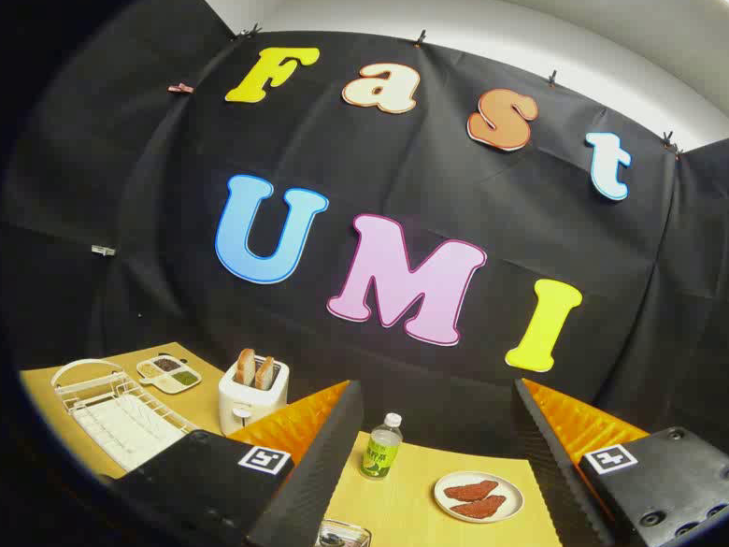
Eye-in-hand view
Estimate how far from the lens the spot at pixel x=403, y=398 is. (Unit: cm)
76.9cm.
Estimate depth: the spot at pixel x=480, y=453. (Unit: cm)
74.8cm.
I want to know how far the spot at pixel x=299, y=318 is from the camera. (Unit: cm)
79.8cm.
